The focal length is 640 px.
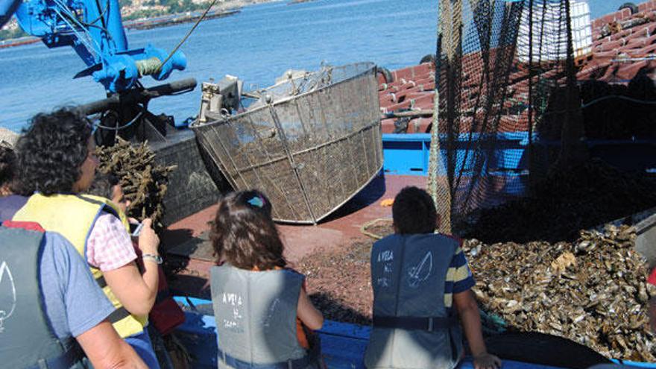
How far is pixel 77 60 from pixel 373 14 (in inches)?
1366

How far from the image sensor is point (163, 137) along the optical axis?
28.7ft

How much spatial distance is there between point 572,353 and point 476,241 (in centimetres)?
288

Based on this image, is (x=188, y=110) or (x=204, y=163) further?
(x=188, y=110)

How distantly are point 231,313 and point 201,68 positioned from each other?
1587 inches

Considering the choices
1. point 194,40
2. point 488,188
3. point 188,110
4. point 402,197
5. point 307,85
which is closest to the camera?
point 402,197

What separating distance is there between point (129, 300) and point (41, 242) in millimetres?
427

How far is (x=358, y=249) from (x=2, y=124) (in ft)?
78.0

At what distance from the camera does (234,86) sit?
947cm

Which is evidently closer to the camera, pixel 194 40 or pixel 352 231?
pixel 352 231

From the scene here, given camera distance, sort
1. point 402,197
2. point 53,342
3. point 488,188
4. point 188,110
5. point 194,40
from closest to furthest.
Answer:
point 53,342 < point 402,197 < point 488,188 < point 188,110 < point 194,40

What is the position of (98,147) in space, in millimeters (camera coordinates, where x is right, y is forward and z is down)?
(-2460, 6891, -392)

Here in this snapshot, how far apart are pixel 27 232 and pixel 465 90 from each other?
547 centimetres

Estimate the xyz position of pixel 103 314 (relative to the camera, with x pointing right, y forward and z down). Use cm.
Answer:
(-80, 229, 47)

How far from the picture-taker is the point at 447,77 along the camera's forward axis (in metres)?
5.59

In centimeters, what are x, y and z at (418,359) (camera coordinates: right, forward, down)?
(39, 278, 76)

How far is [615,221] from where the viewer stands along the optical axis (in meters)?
5.77

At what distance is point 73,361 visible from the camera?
93.6 inches

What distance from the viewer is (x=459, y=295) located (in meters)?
2.83

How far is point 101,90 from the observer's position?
1283 inches

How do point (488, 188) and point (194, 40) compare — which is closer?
point (488, 188)

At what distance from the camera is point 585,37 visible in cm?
1170

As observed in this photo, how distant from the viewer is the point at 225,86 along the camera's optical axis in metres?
9.23
